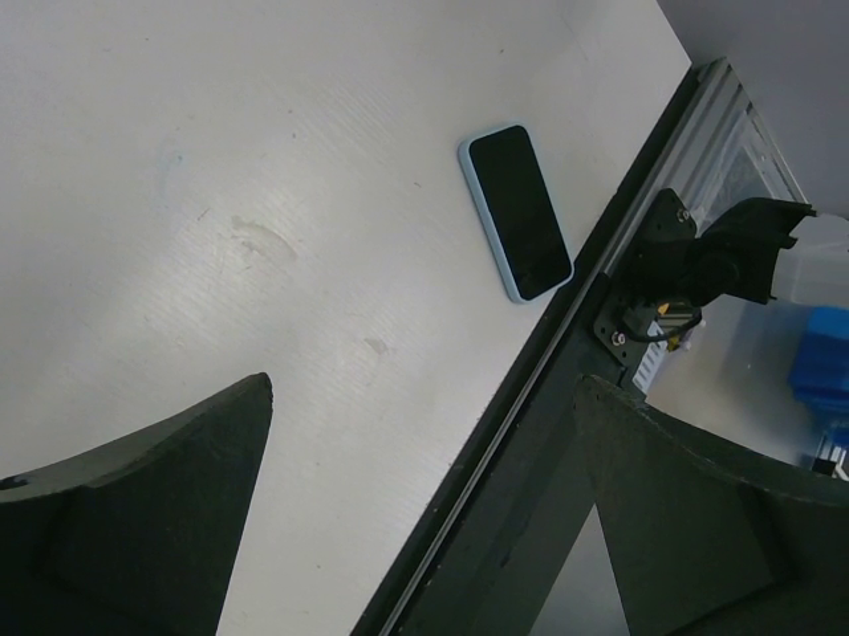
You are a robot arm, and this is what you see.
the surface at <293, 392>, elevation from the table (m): 0.00
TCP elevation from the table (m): 0.23
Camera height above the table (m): 0.36
